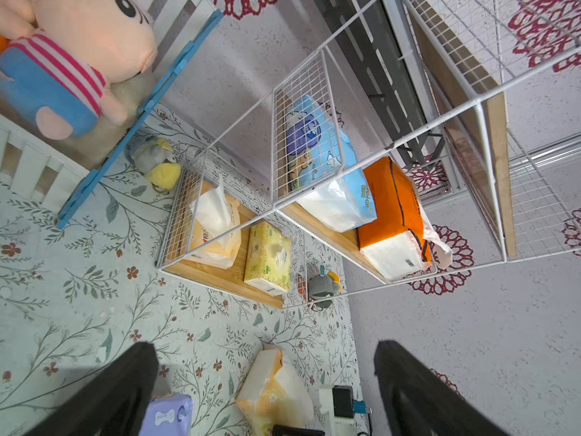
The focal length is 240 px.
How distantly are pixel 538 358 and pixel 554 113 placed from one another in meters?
0.53

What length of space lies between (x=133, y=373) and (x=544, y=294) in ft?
2.90

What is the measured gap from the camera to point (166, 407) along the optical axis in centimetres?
26.4

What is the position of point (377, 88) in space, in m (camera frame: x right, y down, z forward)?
(0.147, -0.208, 0.429)

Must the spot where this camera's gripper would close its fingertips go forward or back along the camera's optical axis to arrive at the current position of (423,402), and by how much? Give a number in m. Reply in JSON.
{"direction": "back", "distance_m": 0.020}

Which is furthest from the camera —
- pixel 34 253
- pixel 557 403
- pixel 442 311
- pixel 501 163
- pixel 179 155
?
pixel 442 311

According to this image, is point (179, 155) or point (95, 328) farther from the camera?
point (179, 155)

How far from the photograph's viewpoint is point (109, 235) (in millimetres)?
322

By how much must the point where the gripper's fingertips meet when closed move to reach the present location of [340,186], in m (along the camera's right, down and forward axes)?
(0.055, -0.079, 0.149)

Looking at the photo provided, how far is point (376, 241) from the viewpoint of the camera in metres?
0.34

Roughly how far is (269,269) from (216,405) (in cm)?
21.9

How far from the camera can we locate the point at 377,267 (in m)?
0.37

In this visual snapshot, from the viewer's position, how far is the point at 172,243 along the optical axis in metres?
0.37

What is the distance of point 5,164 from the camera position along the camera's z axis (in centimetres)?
22.7

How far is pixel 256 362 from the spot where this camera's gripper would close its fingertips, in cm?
41.4

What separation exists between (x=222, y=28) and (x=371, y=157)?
0.40 m

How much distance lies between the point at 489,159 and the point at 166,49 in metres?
0.45

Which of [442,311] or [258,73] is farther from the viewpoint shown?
[442,311]

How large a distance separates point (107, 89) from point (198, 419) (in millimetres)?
422

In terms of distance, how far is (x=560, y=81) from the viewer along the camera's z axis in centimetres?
55.0

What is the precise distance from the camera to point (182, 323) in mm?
366

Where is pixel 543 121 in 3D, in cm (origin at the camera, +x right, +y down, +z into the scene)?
(60.6, -21.9, 63.7)

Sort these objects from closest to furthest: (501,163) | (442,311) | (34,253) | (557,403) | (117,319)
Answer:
(501,163), (34,253), (117,319), (557,403), (442,311)

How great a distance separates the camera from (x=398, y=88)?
0.46 m

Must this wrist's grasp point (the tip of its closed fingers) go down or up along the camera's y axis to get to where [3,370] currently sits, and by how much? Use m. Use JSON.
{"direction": "down", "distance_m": 0.087}

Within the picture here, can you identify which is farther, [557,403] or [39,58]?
[557,403]

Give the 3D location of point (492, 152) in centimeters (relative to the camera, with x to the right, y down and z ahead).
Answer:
(15.1, -4.6, 19.5)
